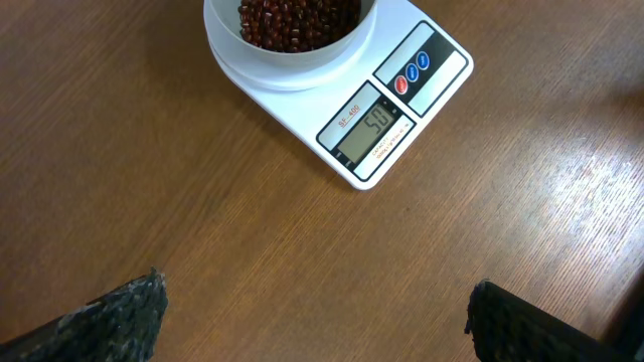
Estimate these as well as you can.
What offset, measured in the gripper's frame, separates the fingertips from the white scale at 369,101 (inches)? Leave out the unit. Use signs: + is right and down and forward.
[1.6, -0.5, 8.1]
